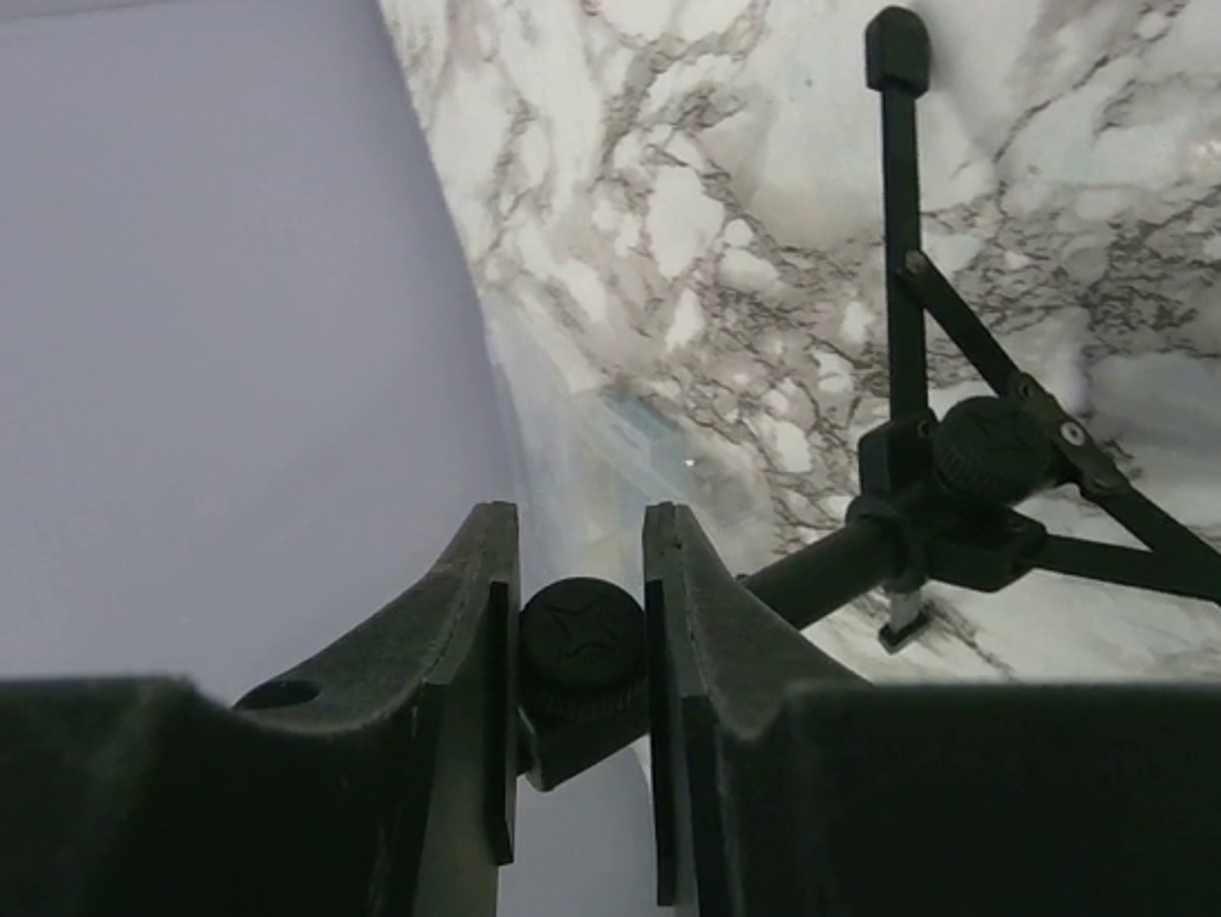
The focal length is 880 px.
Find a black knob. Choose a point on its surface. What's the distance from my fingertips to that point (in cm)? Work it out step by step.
Where the fingertips would meet: at (593, 528), depth ~ 14.9 cm
Black knob: at (584, 643), depth ~ 13.3 cm
Forward = object depth - fingertip depth = 13.3 - 14.9 = -1.6 cm
Right of the fingertips ~ -0.1 cm
Down from the fingertips ~ 1.5 cm
Straight-line distance = sqrt(forward**2 + right**2 + down**2) = sqrt((-1.6)**2 + (-0.1)**2 + 1.5**2) = 2.2 cm
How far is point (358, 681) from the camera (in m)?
0.076
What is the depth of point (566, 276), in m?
0.455
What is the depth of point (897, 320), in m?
0.207
